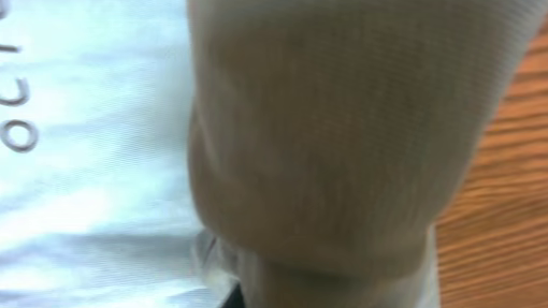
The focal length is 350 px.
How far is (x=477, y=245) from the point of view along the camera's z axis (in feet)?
0.526

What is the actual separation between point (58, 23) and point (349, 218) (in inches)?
5.49

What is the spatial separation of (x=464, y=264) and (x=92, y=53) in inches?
7.56

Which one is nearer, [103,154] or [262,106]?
[262,106]

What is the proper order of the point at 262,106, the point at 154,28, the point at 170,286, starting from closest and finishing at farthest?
the point at 262,106 < the point at 154,28 < the point at 170,286

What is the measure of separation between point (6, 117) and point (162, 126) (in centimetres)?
6.5

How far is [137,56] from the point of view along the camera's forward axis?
14.6cm

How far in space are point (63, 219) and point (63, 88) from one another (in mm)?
57

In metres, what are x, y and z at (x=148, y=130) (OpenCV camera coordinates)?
(-0.053, -0.010, 0.150)

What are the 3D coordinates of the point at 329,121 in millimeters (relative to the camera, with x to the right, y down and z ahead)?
(13, -7, 79)

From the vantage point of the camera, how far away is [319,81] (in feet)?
0.254

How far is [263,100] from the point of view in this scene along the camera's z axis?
8.2 cm

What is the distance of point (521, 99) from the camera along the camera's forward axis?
0.144 meters

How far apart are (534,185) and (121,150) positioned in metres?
0.184

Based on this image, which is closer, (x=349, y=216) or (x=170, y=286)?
(x=349, y=216)

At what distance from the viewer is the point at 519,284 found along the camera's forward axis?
164 millimetres

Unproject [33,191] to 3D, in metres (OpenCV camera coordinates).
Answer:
(-0.104, 0.016, 0.154)

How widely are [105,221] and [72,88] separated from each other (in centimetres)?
5.9

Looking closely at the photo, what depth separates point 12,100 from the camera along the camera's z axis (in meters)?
0.148

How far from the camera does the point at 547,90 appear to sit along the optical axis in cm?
14.3

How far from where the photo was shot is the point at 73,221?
0.158 meters

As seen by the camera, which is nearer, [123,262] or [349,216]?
[349,216]

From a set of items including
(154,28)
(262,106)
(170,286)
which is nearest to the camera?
(262,106)
